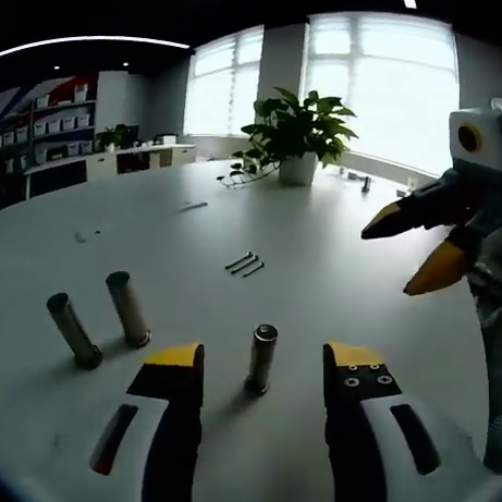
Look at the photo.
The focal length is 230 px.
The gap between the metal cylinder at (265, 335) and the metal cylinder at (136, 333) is 9 cm.
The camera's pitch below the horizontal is 29 degrees.
